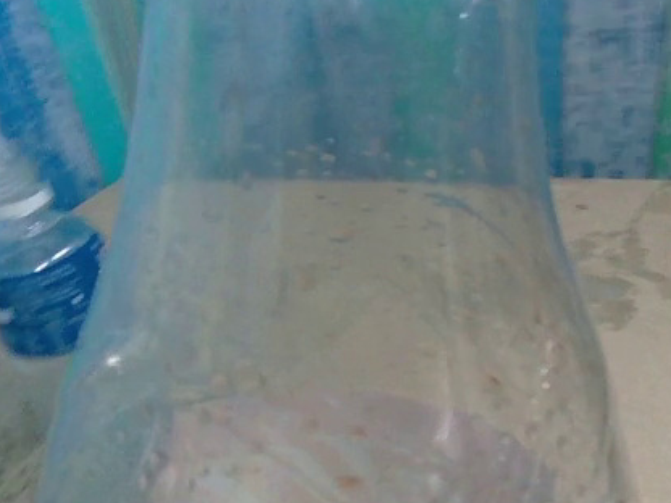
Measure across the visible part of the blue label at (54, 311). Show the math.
True size ≈ 4.1 cm
Endpoints: (42, 271), (67, 350)
Size in pixels = √((67 − 42)² + (350 − 271)²) = 83 px
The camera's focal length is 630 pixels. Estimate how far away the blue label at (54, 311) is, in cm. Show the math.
Distance from the camera = focal length × true size ÷ size in pixels = 630 × 4.1 ÷ 83 = 31.1 cm
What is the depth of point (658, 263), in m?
0.426
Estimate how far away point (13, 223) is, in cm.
28.3
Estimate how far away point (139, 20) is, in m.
0.691
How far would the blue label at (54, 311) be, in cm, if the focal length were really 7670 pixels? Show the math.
Distance from the camera = focal length × true size ÷ size in pixels = 7670 × 4.1 ÷ 83 = 378.9 cm
